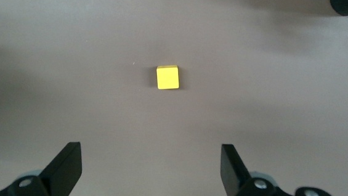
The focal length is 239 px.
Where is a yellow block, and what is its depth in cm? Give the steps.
Location: (167, 77)
Edges: (167, 65), (168, 89)
Size in the image = sqrt((168 - 167)**2 + (89 - 65)**2) = 24 px
Actual size ~ 5.7 cm
Depth = focal length * actual size / size in the image = 239 * 5.7 / 24 = 56.8 cm
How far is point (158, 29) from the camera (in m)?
0.595
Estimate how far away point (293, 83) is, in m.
0.604
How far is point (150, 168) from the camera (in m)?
0.639
